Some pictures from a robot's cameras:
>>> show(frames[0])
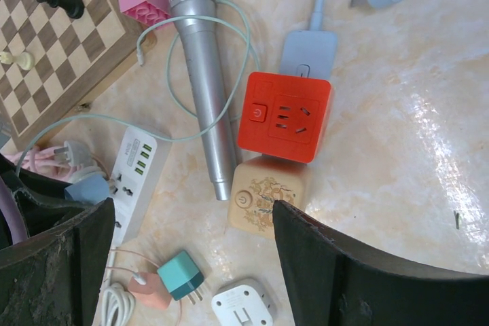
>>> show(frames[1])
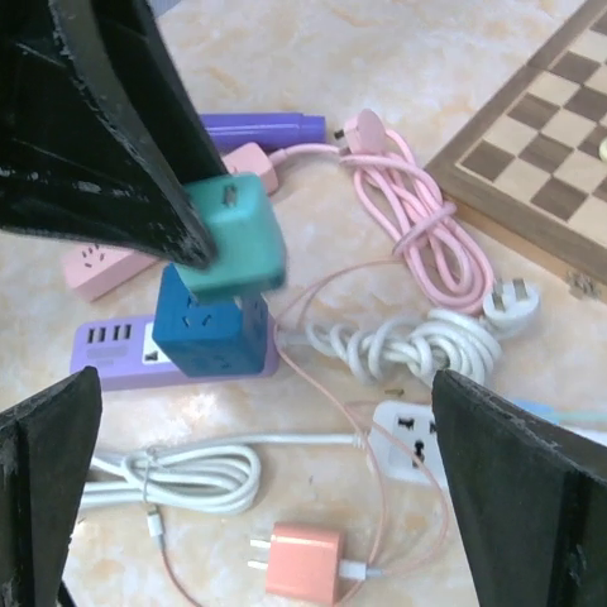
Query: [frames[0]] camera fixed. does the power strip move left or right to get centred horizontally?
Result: right
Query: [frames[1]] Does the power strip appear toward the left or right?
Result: left
